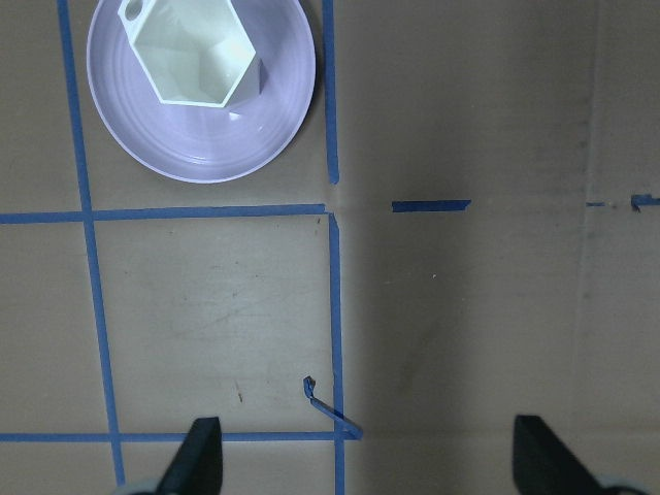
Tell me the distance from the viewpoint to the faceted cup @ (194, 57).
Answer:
In camera coordinates, the faceted cup @ (194, 57) has a depth of 425 millimetres.
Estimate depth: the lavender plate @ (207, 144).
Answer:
The lavender plate @ (207, 144) is at a depth of 443 millimetres.
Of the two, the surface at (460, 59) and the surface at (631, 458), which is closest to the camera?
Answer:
Between the surface at (631, 458) and the surface at (460, 59), the nearer to the camera turns out to be the surface at (460, 59).
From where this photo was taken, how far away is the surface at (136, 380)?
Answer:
The surface at (136, 380) is at a depth of 498 millimetres.
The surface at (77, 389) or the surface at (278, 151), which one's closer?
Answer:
The nearer to the camera, of the surface at (278, 151) and the surface at (77, 389), is the surface at (278, 151).
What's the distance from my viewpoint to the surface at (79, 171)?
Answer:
In camera coordinates, the surface at (79, 171) has a depth of 457 millimetres.
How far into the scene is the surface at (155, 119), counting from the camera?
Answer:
From the viewpoint of this photo, the surface at (155, 119) is 440 millimetres away.
